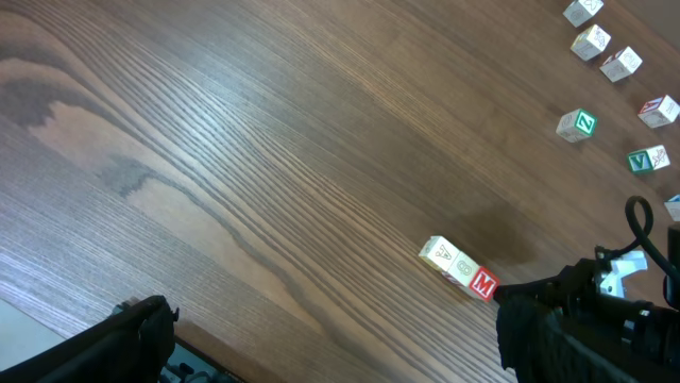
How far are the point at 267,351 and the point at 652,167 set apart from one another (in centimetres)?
56.1

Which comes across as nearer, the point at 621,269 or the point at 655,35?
the point at 621,269

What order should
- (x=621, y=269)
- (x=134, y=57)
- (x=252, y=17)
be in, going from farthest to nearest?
(x=252, y=17), (x=134, y=57), (x=621, y=269)

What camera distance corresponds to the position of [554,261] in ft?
1.484

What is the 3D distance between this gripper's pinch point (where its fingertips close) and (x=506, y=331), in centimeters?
4.8

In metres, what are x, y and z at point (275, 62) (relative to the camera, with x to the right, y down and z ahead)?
(-0.079, -0.158, 0.420)

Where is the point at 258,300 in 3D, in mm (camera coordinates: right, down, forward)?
(-90, 119, 379)

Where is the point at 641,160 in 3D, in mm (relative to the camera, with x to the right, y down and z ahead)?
(425, -45, 482)

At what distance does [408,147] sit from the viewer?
437mm

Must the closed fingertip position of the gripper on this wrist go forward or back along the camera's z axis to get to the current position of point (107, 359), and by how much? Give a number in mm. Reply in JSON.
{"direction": "back", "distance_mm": 25}

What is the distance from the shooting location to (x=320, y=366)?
38.1 cm

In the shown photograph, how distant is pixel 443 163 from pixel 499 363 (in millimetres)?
255

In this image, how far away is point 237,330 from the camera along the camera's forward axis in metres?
0.371

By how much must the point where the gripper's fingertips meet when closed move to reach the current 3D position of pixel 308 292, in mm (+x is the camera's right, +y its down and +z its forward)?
(-35, 79, 295)

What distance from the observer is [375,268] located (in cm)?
40.7

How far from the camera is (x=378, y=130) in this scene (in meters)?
0.432

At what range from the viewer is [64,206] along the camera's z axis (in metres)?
0.357

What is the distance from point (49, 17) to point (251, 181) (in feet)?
0.939

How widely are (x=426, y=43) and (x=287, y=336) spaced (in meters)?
0.409

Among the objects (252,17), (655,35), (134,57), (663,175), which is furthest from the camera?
(655,35)

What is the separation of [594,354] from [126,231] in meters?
0.407

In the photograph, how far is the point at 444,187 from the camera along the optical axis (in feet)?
1.437

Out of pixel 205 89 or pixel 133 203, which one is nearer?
pixel 133 203

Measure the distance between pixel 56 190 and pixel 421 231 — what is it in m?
0.405

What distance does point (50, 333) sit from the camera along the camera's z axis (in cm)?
33.9

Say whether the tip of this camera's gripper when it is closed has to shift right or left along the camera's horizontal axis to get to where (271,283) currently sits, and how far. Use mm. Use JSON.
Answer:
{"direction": "left", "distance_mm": 76}

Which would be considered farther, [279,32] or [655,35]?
[655,35]
